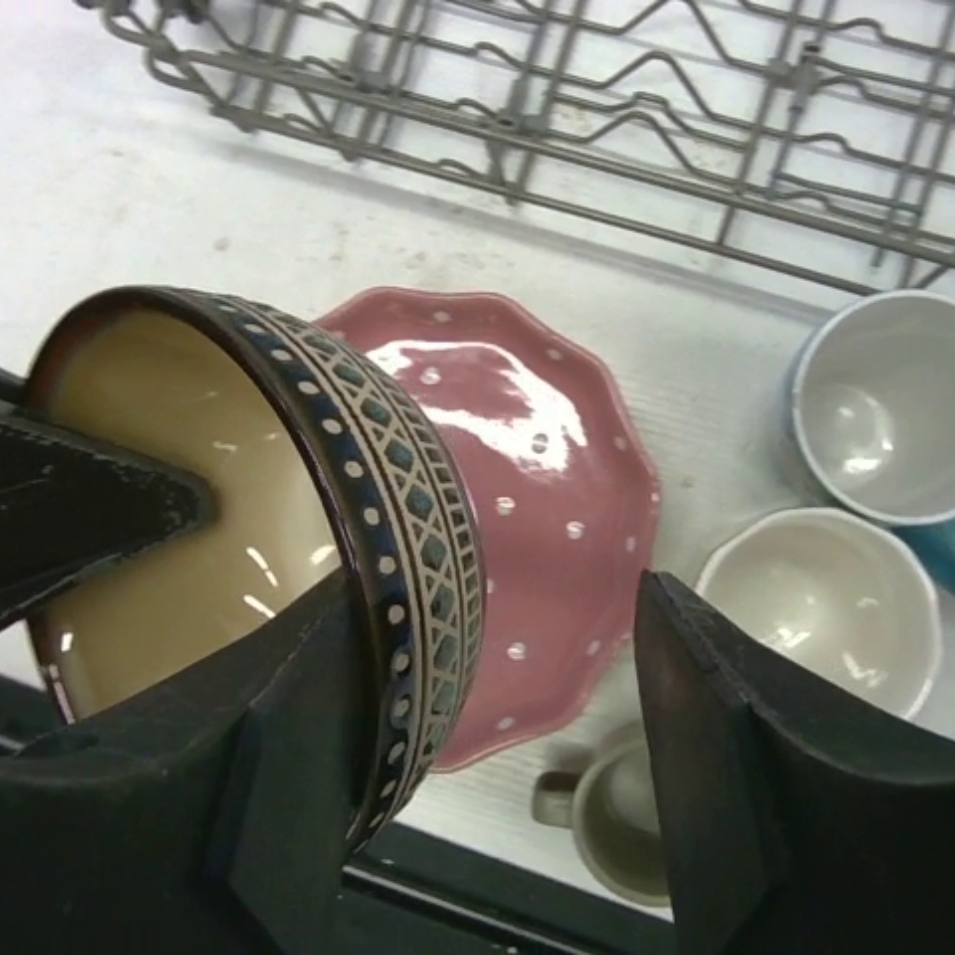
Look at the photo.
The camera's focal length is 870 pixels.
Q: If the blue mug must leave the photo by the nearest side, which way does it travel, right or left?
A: right
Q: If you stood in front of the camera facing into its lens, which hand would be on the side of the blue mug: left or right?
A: left
